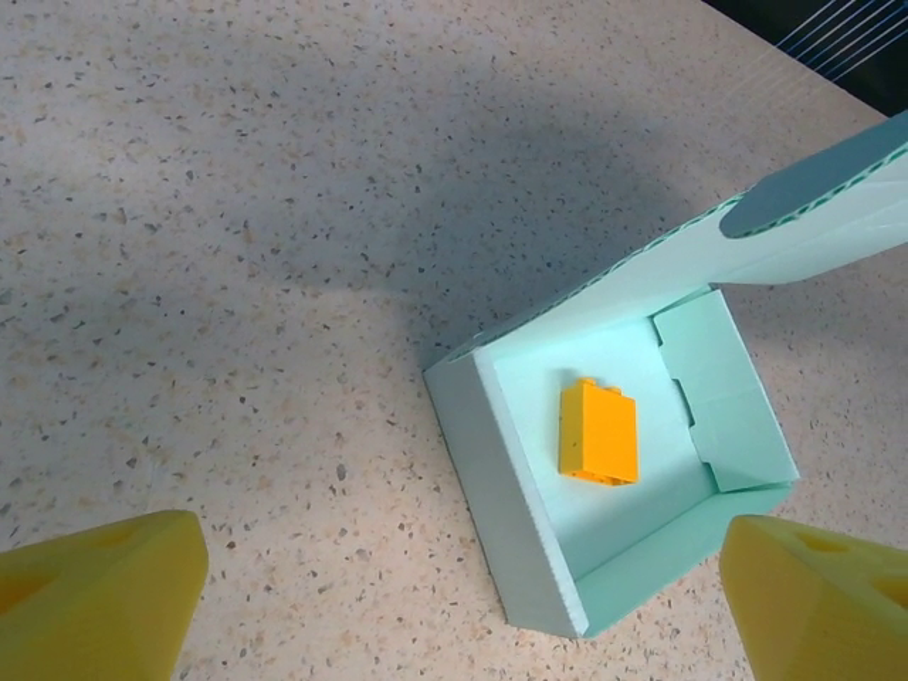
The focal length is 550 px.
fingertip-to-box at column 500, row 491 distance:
10.0 centimetres.
